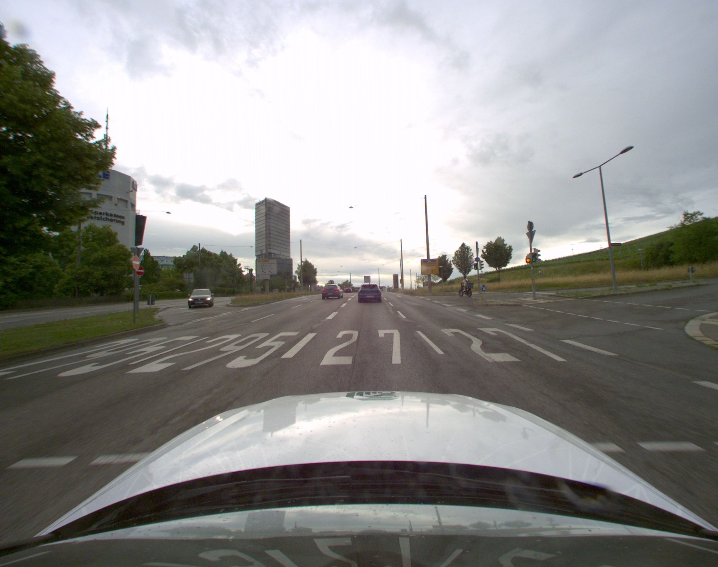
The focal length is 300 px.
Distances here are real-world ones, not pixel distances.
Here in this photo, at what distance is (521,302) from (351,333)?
11.9 meters

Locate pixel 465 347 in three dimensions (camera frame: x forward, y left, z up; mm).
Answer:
(6635, -2341, -1391)

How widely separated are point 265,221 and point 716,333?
3553 centimetres

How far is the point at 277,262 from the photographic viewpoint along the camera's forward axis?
35330 mm

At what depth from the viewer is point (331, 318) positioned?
12940 mm

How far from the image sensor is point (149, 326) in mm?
12022

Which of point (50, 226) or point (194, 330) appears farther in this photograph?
point (194, 330)

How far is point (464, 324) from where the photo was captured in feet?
33.7

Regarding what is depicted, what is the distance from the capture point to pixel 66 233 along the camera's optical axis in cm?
885

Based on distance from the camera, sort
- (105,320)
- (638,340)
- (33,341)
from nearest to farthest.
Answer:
(638,340)
(33,341)
(105,320)

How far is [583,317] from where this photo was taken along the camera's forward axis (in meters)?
10.8

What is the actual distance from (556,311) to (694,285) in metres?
12.7

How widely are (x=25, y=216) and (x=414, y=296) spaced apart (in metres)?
25.9

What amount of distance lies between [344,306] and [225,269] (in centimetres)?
6893

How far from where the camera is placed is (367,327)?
10.1 metres

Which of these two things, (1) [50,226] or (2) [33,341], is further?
(2) [33,341]

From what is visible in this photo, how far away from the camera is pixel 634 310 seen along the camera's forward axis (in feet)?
37.7

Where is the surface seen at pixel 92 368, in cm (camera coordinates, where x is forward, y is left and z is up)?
(635, 538, -170)

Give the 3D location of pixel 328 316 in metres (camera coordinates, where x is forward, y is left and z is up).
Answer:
(13.79, 1.34, -1.45)

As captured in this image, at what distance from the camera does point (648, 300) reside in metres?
13.5

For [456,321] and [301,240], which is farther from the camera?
[301,240]

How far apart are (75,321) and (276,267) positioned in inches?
793

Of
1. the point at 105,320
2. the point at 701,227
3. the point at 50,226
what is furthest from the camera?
the point at 701,227
